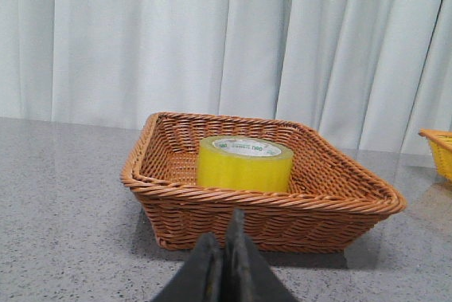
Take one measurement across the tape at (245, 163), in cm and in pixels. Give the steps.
Real size ≈ 10.6 cm
Opposite edges: (197, 160), (291, 167)
Apparent size = √((291 − 197)² + (167 − 160)²) = 94 px
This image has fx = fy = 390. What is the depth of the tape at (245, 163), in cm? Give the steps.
Distance = focal length × real size / apparent size = 390 × 10.6 / 94 = 44.0 cm
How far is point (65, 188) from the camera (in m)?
0.44
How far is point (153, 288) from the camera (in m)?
0.28
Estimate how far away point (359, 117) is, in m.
0.81
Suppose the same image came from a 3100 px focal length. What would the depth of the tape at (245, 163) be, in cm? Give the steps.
Distance = focal length × real size / apparent size = 3100 × 10.6 / 94 = 349.6 cm
